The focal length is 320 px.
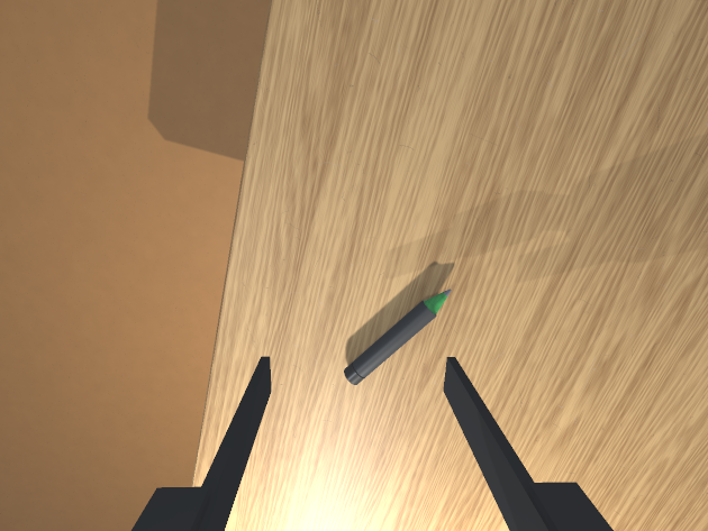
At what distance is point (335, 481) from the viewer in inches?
13.08

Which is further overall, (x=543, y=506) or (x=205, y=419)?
(x=205, y=419)

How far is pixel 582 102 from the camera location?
9.25 inches

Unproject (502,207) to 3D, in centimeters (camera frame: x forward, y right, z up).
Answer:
(25.6, 11.8, 4.6)

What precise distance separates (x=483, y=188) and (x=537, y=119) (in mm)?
60

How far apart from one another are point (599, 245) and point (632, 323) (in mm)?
84

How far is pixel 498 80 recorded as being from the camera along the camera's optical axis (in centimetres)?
23.1

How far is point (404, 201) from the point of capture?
0.835 ft

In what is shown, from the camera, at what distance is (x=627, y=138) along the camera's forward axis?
24.2cm

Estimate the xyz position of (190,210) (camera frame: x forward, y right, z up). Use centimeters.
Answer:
(119.0, -60.3, 20.3)

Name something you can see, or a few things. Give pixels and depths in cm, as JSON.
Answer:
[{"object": "marker", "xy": [395, 338], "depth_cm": 26.9}]

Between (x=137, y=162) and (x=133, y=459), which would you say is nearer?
(x=137, y=162)

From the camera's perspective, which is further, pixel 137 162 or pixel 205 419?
pixel 137 162

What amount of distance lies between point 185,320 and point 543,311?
1348mm

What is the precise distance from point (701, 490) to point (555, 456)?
16.8cm

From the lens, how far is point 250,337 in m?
0.287

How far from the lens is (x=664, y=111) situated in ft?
0.777

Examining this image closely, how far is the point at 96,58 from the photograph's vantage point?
3.463 feet
